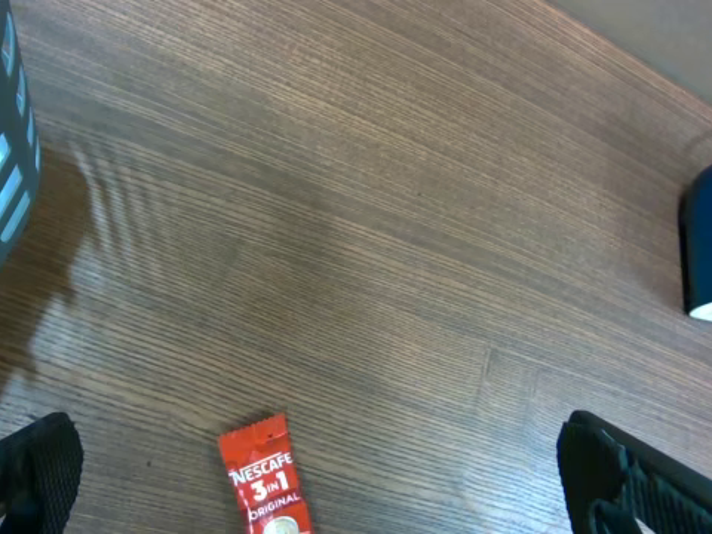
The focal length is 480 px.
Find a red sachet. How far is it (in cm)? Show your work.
Location: (255, 445)
Edges: (234, 488), (296, 473)
Size in the image = √((296 - 234)² + (488 - 473)²) = 64 px
True size ≈ 3.0 cm
Depth = focal length × true size / size in the image = 480 × 3.0 / 64 = 22.5 cm
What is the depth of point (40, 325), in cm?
22.2
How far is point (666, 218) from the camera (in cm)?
37.1
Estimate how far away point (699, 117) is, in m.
0.410
